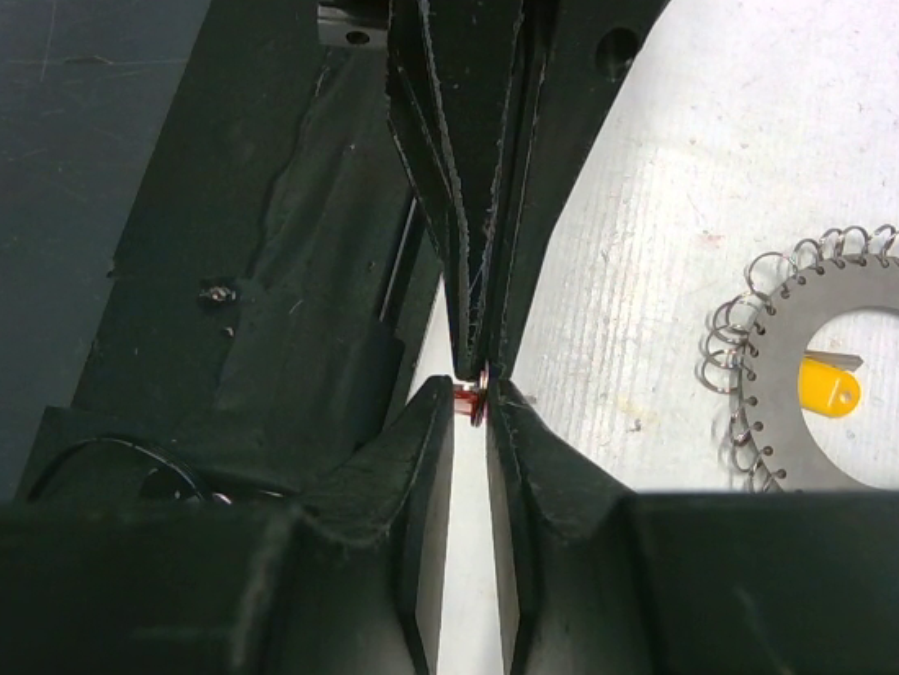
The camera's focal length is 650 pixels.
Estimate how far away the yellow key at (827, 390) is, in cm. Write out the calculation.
Actual span ~ 3.1 cm
Endpoints: (798, 380), (859, 401)
Span in the image = sqrt((859 - 798)**2 + (401 - 380)**2) = 65 px
Depth = focal length * actual span / span in the image = 650 * 3.1 / 65 = 31.0 cm
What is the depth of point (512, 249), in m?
0.135
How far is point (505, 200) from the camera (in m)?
0.131
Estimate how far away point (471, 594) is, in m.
0.282
